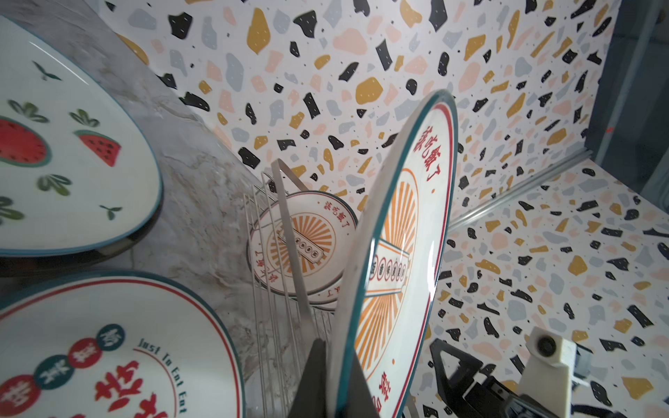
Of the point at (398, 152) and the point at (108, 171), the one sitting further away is the point at (108, 171).
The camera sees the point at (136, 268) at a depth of 22.9 centimeters.
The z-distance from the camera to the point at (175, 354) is 22.1 centimeters.
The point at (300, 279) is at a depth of 26.7 centimeters.
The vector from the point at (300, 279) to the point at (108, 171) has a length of 21.4 centimeters.
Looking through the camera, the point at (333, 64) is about 49.8 centimeters away.
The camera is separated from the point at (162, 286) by 22.0 centimeters.
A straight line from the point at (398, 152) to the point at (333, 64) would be 50.8 centimeters long.
